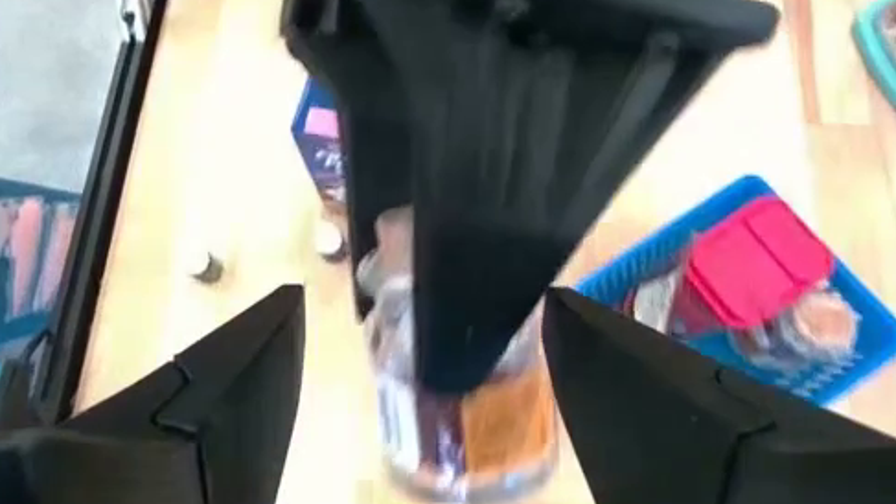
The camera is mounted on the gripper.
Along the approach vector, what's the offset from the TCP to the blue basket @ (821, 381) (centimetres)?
15.9 cm
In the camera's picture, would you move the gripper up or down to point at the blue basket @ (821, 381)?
down
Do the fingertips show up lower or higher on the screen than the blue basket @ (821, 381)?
higher
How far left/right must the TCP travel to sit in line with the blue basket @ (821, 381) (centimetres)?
21.9 cm right
